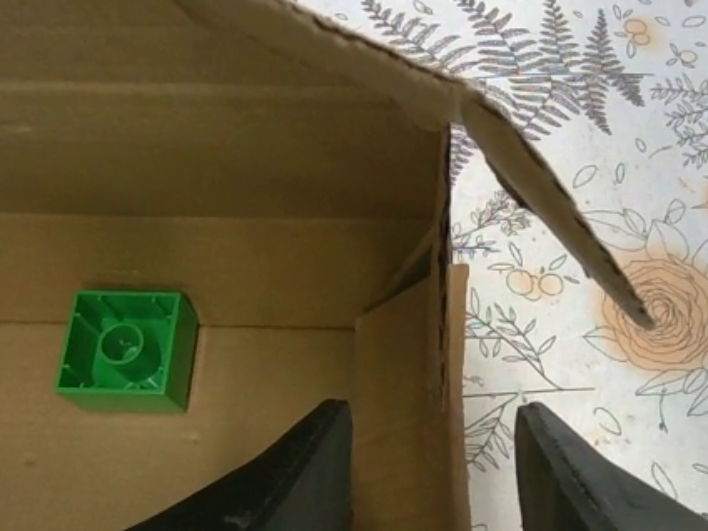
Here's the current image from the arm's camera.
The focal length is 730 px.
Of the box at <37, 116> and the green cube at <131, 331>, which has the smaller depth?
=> box
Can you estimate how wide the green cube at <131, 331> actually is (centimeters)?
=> 3.6
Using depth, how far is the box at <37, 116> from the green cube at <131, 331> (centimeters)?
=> 9.9
